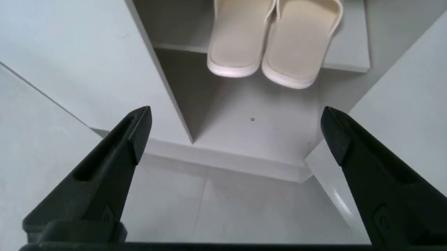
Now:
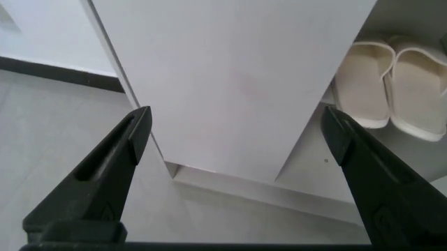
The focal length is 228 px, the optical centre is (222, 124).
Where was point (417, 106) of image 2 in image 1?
[295, 50]
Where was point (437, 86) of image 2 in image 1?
[329, 25]
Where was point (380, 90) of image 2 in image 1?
[259, 34]
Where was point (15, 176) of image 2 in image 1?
out of view
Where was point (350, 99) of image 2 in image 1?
[223, 45]
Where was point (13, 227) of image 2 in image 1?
out of view
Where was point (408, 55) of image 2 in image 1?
out of view
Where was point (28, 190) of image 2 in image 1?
out of view
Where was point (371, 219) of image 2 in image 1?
on the gripper
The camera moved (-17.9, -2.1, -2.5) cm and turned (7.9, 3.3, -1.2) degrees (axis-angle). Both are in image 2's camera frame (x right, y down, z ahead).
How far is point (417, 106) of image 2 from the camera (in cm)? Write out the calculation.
Same point in image 1: (295, 50)
Lens distortion: small
Without the rotation = (295, 50) rotated by (-7.9, -3.3, 1.2) degrees = (280, 86)
Parallax in x = 280 - 417 = -137 px
Pixels from centre = 280 - 222 = 58 px
Depth = (focal length * move right - pixels from centre * move ahead) / parallax = (228 * (-17.9) - 58 * (-2.5)) / (-137) = (-4081.2 - (-145)) / (-137) = -3936.2 / (-137) = 28.7 cm
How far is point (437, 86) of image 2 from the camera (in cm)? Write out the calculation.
Same point in image 1: (329, 25)
Lens distortion: small
Without the rotation = (329, 25) rotated by (-7.9, -3.3, 1.2) degrees = (310, 64)
Parallax in x = 310 - 437 = -127 px
Pixels from centre = 310 - 222 = 88 px
Depth = (focal length * move right - pixels from centre * move ahead) / parallax = (228 * (-17.9) - 88 * (-2.5)) / (-127) = (-4081.2 - (-220)) / (-127) = -3861.2 / (-127) = 30.4 cm
